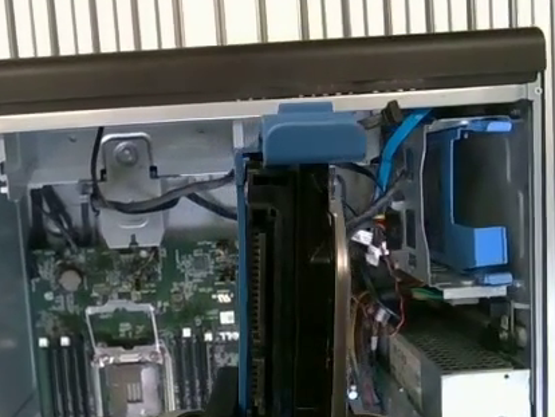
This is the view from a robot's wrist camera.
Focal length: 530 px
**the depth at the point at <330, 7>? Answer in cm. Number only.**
50.4

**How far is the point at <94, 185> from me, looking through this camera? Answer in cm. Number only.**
40.0

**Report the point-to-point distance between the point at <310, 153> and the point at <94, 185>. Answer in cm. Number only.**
32.6

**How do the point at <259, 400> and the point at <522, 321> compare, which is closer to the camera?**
point at <259, 400>

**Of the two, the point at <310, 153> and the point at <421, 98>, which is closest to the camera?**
point at <310, 153>

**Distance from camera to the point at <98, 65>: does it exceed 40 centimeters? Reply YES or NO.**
NO

